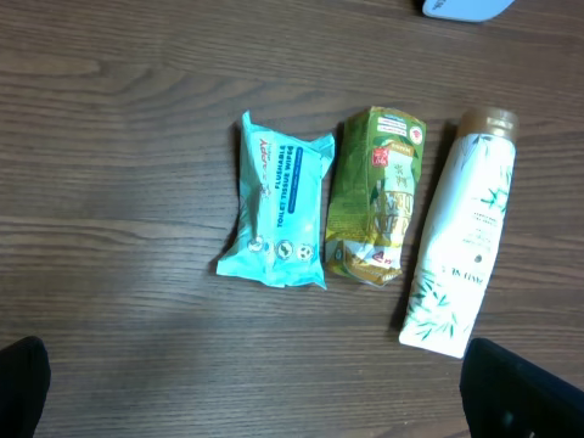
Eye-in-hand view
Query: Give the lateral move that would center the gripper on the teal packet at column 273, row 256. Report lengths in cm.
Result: Right by 1.8 cm.
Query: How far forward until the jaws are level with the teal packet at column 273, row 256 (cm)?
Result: 17.3 cm.
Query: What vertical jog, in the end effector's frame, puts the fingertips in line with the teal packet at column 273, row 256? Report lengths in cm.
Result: Down by 7.5 cm.
